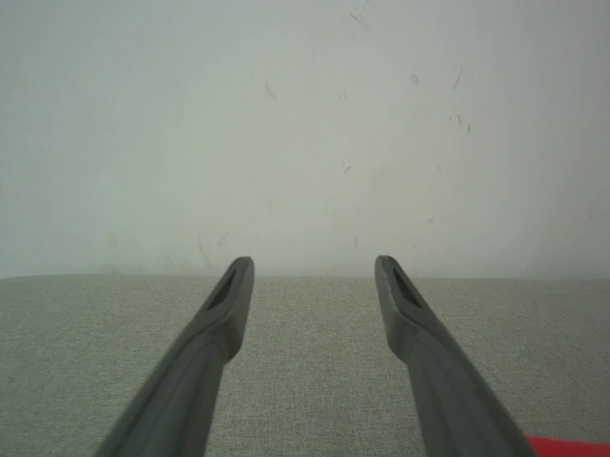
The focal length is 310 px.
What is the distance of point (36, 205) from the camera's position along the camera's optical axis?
0.512 meters

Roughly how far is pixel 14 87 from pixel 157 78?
204 millimetres

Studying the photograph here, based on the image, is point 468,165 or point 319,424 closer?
point 319,424

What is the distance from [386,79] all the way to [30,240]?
0.632m

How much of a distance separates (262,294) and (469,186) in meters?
0.373

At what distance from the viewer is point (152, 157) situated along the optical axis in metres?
0.476

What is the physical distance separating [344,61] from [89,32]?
333mm

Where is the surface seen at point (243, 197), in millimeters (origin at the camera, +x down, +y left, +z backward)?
(-49, 98, -505)

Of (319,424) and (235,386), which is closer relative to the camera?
(319,424)

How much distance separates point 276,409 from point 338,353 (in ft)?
0.244

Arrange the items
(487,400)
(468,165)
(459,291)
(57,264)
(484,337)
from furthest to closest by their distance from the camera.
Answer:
(57,264)
(468,165)
(459,291)
(484,337)
(487,400)

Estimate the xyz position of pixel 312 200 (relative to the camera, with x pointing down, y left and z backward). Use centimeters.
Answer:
(-4.4, -1.2, -50.7)

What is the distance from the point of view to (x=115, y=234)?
1.756 feet

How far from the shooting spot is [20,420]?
0.736 ft

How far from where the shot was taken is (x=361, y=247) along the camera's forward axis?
0.547 m

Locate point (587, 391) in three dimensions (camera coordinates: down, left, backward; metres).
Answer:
(0.137, -0.236, -0.239)

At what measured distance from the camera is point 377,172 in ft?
1.589

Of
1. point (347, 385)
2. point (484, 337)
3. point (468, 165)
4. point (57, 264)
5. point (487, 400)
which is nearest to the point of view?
point (487, 400)

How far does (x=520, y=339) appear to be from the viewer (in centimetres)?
30.0

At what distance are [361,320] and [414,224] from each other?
0.853 ft

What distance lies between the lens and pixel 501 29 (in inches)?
15.41

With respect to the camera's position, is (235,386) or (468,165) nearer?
(235,386)

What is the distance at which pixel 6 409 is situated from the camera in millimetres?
232
